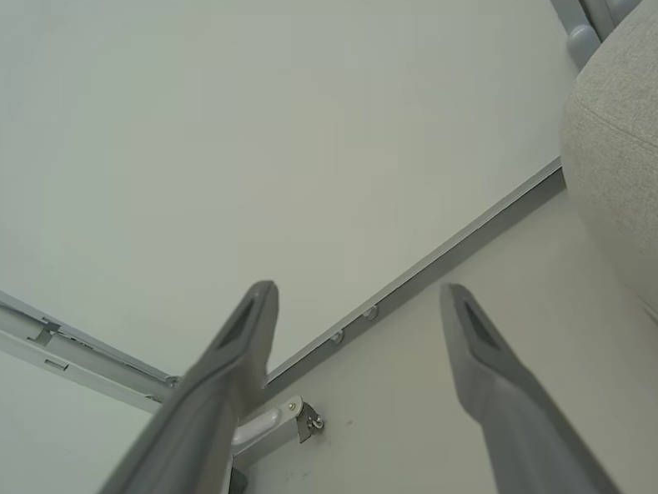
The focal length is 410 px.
Query: Distance of the spot at pixel <472, 83> from the lens in millimetres?
Result: 584
Query: Which is the closer of the two, the spot at pixel <200, 197> or the spot at pixel <67, 307>?
Result: spot at pixel <200, 197>
Query: I'd like the distance from the camera to the spot at pixel <278, 471>. Measure in millimetres.
Result: 818
Query: Between the spot at pixel <283, 376> and the spot at pixel <36, 82>, which is at greater depth?
Result: spot at pixel <283, 376>
Query: Estimate how far the spot at pixel <472, 83> lies from the spot at pixel <278, 471> in the physical scene. Measure in millimetres.
Result: 790
Query: How far is the spot at pixel <200, 197> located from the spot at pixel <36, 82> in millimetres?
Result: 256
